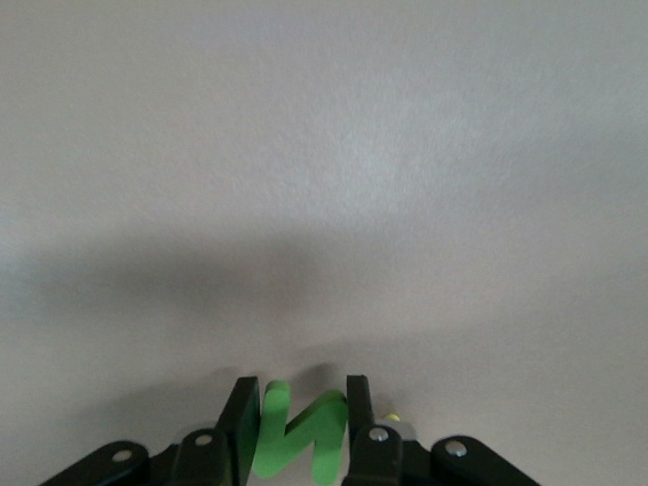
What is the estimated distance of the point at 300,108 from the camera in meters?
0.186

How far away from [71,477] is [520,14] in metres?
0.222

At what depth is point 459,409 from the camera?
0.679ft

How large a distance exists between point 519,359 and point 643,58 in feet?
0.470

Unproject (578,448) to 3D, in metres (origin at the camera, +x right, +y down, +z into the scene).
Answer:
(0.121, 0.098, 0.208)

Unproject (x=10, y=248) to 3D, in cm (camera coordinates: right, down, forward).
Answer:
(-12.8, 0.2, 18.1)

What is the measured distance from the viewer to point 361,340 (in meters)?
0.200

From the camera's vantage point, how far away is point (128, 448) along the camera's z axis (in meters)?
0.112

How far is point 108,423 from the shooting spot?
19.3cm

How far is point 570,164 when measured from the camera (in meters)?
0.192

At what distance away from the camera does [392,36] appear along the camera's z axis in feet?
0.603

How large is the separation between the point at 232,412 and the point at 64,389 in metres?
0.101

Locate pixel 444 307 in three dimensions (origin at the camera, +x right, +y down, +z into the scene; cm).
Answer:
(5.5, 2.9, 20.0)

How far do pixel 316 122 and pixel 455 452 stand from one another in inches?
5.26

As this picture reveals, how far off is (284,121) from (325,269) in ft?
0.214

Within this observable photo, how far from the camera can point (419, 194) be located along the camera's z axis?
0.632 ft

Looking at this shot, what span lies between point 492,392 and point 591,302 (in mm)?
61

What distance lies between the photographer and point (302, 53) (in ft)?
0.601
